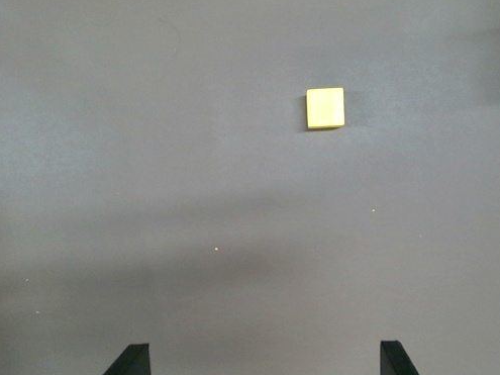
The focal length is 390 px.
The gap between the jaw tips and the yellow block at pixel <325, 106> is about 40.3 cm.
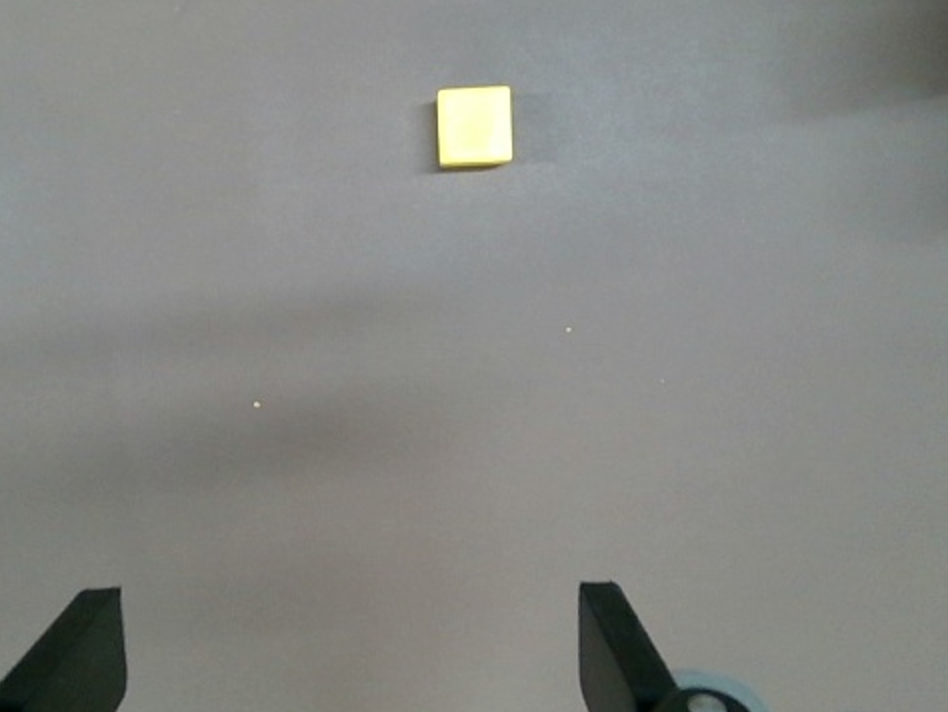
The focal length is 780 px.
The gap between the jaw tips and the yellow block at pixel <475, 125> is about 40.1 cm.
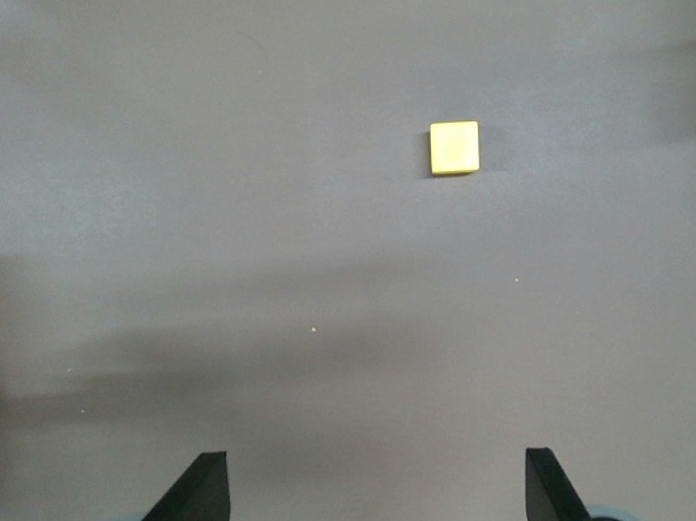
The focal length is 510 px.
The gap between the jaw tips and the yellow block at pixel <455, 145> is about 40.3 cm.
